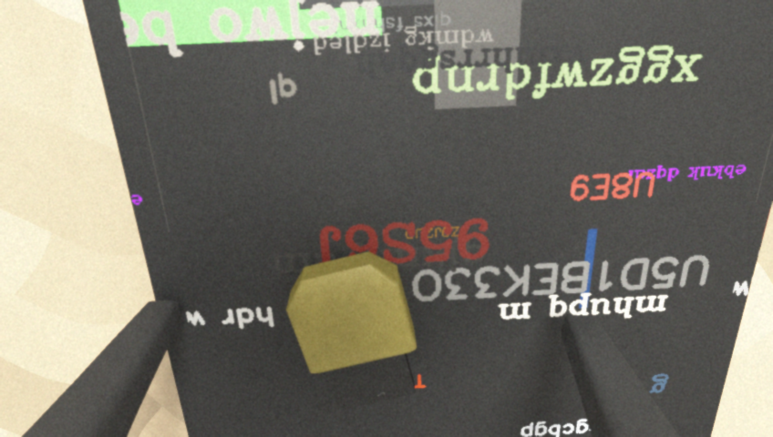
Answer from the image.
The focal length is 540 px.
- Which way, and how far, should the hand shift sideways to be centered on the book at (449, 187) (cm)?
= 2 to the right
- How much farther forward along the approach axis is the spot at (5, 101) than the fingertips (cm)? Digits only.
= 2
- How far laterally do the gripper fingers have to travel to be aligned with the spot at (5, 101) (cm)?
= 9 to the left
